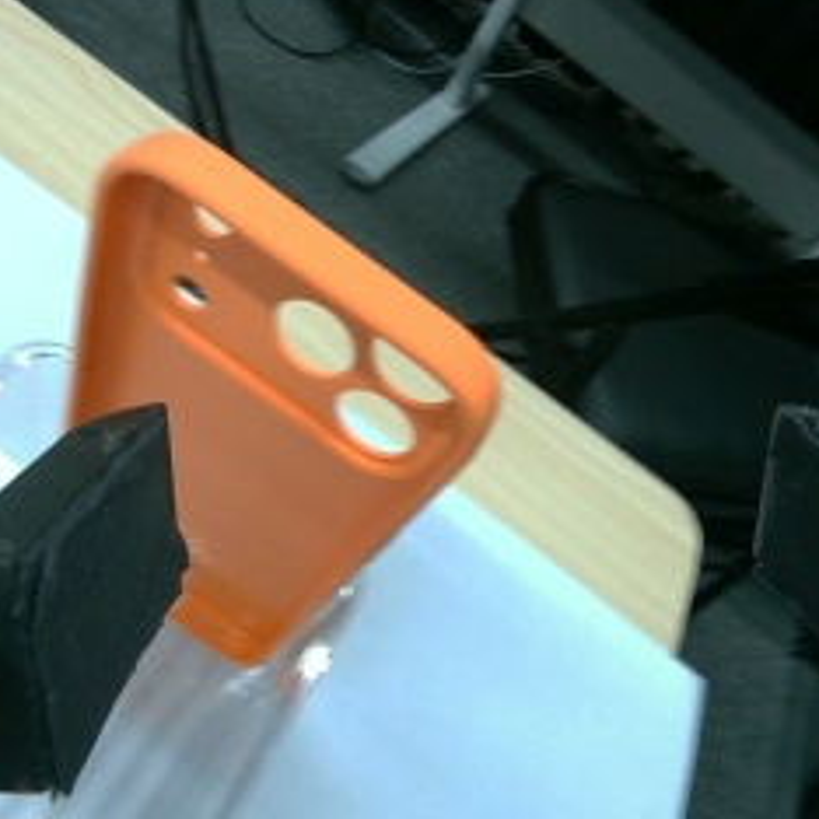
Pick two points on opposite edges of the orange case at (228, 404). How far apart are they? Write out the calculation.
Physical size ≈ 7.4 cm
Endpoints: (85, 294), (393, 531)
Size in the image = sqrt((393 - 85)^2 + (531 - 294)^2) = 389 px
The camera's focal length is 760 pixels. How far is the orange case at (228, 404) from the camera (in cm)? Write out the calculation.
Distance = focal length * physical size / size in the image = 760 * 7.4 / 389 = 14.5 cm
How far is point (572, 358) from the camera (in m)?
0.683
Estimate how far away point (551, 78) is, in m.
1.741
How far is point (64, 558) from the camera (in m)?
0.067
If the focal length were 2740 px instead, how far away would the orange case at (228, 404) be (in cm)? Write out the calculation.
Distance = focal length * physical size / size in the image = 2740 * 7.4 / 389 = 52.1 cm
